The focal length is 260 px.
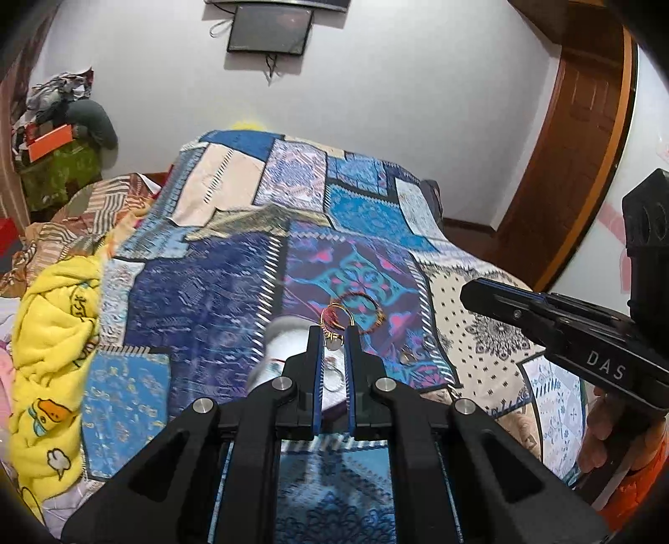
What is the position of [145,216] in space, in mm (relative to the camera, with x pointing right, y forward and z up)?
(-421, 446, 117)

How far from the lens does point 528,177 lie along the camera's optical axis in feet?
5.205

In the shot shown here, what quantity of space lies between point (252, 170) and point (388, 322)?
522 millimetres

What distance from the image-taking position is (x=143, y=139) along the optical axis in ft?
3.428

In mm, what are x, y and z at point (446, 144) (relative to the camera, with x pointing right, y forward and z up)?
(755, 1488, 852)

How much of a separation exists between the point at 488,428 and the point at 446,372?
0.773ft

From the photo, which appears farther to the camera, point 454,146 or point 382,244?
point 454,146

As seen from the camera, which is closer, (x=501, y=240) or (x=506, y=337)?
(x=506, y=337)

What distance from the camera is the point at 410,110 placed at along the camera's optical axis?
1.302 m

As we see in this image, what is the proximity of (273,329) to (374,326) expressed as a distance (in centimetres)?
12.0

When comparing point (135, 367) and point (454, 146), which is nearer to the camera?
point (135, 367)

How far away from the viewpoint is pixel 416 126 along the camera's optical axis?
138.1 cm

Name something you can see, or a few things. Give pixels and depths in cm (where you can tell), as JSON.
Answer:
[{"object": "gold hoop earring", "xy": [334, 315]}, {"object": "small ring", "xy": [407, 356]}, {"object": "crumpled yellow blanket", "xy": [54, 334]}, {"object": "wooden door", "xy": [576, 167]}, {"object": "patchwork bedspread", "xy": [208, 293], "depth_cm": 25.2}]

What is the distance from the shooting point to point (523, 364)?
9.79 inches

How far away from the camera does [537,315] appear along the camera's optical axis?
9.2 centimetres

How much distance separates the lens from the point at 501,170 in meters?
1.686

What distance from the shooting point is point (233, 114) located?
1137 mm

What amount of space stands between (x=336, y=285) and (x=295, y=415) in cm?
24.0
